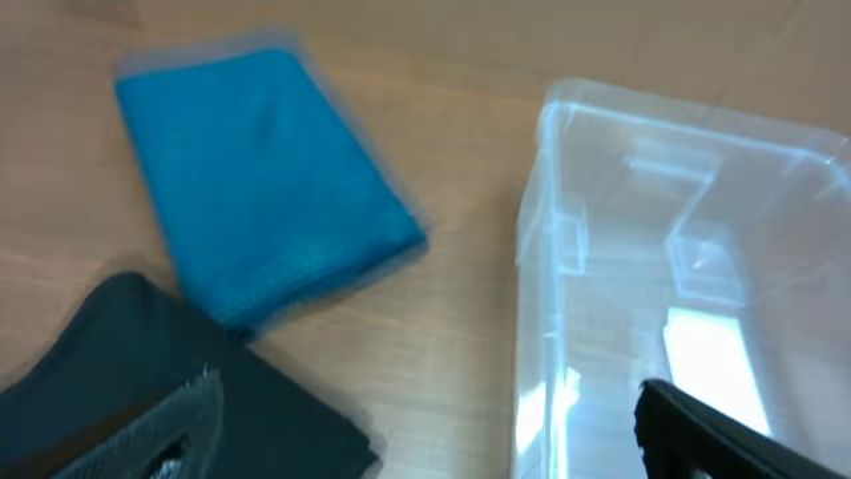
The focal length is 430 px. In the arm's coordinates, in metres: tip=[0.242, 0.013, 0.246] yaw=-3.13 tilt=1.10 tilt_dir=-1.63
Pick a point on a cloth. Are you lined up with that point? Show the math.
Cloth: pixel (285, 214)
Where the gripper would land, going straight down: below the picture
Error right in the picture ≈ -0.094 m
Error up in the picture ≈ 0.210 m
Picture right, in the arm's axes = (cos(yaw), sin(yaw)) = (cos(-3.13), sin(-3.13)) = (-1.000, -0.012)
Picture up, in the arm's axes = (-sin(yaw), cos(yaw)) = (0.012, -1.000)
Move = error right × picture right + error up × picture up = -0.094 × (-1.000, -0.012) + 0.210 × (0.012, -1.000) = (0.097, -0.209) m
Target = tip + move = (0.242, 0.013) + (0.097, -0.209) = (0.339, -0.196) m
Distance to move = √(0.097² + (-0.209)²) = 0.230 m
Lined up (within 0.02 m)? 0.230 ≥ 0.02, so no
